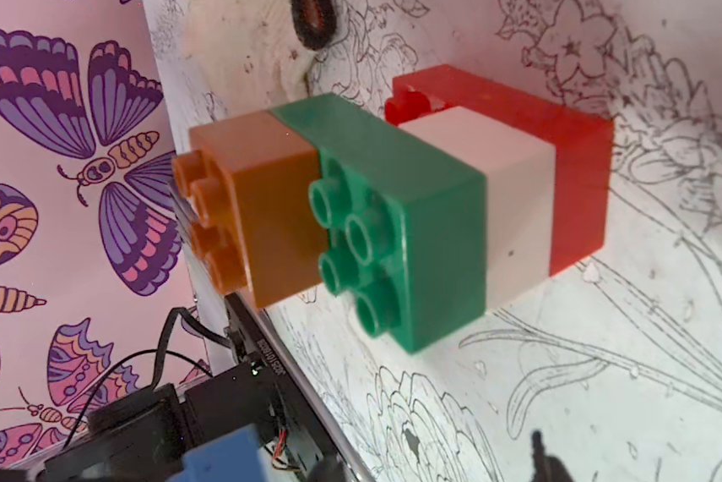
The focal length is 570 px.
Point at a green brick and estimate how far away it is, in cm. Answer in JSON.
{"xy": [400, 202], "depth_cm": 9.9}
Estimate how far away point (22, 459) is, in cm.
67.5
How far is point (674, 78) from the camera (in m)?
0.11
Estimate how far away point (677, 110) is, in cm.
11.4
